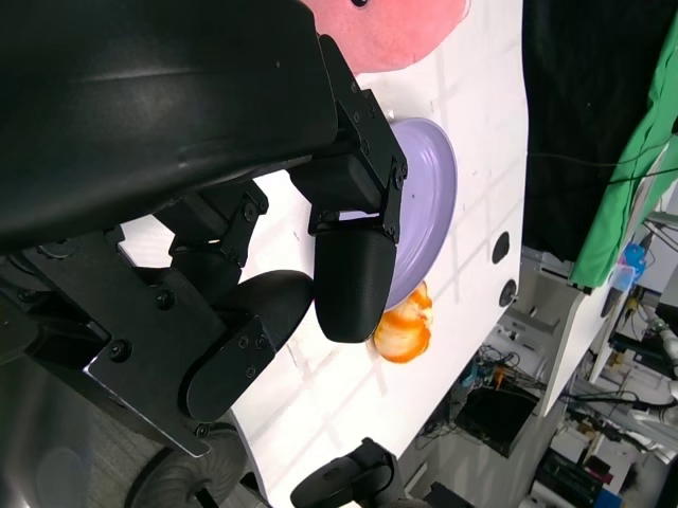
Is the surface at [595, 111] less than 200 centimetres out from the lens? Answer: yes
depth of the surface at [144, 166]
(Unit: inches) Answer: 2.4 inches
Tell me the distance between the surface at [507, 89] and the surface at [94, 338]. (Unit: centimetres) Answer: 57.2 centimetres
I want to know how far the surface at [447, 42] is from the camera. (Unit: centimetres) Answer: 41.1 centimetres
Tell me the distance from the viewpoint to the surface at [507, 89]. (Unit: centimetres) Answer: 53.6 centimetres
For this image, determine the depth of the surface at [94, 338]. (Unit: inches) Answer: 3.1 inches
